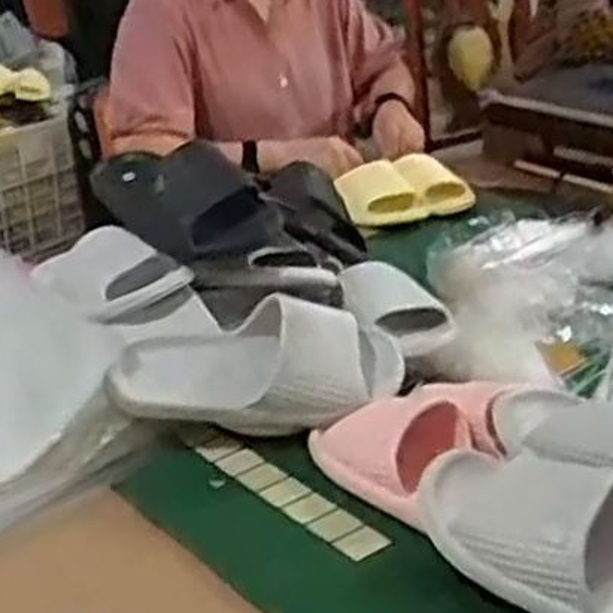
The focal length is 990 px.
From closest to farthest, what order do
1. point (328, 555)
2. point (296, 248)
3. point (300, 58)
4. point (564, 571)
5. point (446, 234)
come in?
point (564, 571)
point (328, 555)
point (296, 248)
point (446, 234)
point (300, 58)

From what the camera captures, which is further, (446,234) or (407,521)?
(446,234)

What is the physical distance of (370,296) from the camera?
1.050 metres

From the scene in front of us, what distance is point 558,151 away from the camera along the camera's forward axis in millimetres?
1790

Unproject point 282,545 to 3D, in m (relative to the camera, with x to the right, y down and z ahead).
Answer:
(-0.019, 0.193, 0.786)

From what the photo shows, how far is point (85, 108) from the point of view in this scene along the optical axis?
2.002m

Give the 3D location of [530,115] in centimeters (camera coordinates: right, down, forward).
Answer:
(41.5, -35.4, 189.2)

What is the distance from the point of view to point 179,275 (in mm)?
994

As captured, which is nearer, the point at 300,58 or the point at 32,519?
the point at 32,519

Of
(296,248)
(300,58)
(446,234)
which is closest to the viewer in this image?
(296,248)

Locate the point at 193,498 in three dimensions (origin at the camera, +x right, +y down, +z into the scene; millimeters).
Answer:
(-98, 167, 844)

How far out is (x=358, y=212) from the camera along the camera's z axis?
1.554m

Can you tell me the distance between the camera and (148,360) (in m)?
0.916

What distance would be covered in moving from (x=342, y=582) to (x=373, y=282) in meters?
0.393

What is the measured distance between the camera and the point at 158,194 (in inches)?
42.10

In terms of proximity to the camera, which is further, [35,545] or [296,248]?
[296,248]

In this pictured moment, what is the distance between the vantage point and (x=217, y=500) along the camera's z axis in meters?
0.836

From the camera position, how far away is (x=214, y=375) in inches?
35.58

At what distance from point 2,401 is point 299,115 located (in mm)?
1020

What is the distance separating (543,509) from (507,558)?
4.3 centimetres

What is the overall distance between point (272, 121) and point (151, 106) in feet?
0.809

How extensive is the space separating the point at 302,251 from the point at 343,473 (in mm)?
297

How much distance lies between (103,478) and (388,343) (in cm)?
30.7
